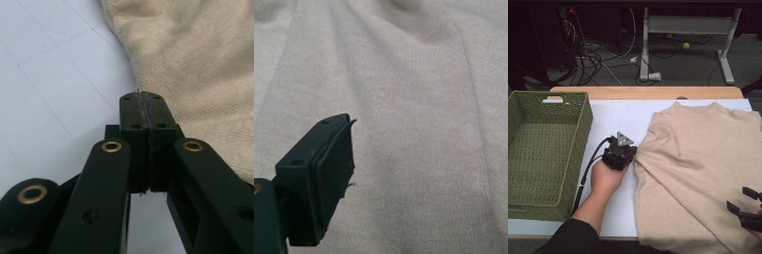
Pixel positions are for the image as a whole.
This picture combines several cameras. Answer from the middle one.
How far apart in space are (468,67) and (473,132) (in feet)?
0.199

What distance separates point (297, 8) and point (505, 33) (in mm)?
192

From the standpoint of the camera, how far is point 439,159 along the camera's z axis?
141 millimetres

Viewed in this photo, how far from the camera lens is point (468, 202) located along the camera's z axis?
4.93 inches

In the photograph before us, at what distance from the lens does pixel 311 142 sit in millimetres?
84

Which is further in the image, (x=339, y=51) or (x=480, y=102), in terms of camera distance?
(x=339, y=51)

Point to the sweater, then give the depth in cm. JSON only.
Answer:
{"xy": [416, 67], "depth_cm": 19.3}

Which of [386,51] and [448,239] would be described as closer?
[448,239]

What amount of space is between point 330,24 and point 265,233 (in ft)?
0.728

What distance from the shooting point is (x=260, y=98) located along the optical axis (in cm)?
20.4

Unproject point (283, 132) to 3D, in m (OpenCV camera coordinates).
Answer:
(-0.056, 0.003, 0.169)

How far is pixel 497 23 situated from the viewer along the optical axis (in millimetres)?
229

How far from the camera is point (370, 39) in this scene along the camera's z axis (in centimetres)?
22.3

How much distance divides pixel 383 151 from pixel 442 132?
3.5 centimetres

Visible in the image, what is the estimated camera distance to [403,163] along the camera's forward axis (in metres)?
0.144

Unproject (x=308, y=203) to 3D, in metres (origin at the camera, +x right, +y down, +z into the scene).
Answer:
(-0.018, 0.019, 0.072)

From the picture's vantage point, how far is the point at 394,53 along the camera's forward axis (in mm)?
206

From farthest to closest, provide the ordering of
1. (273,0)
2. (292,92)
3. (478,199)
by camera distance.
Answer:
(273,0), (292,92), (478,199)
